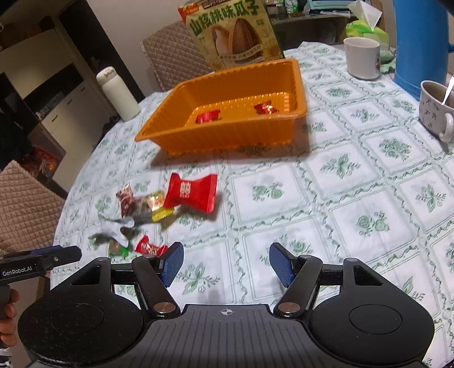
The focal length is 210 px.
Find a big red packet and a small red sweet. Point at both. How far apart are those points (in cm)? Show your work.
Big red packet: pixel (191, 192), depth ≈ 25.4 cm
Small red sweet: pixel (147, 246), depth ≈ 25.1 cm
Offset across the image ≈ 8.9 cm
Depth offset = 25.4 - 25.1 = 0.3 cm
Straight-line distance = √(offset across the image² + depth offset²) = √(8.9² + 0.3²) = 8.9 cm
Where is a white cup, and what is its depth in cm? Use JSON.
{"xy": [362, 58], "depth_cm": 29.7}
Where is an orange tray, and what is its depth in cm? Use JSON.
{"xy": [167, 113], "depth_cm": 39.2}
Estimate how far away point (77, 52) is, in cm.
194.8
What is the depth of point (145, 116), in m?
0.536
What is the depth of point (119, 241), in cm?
27.5
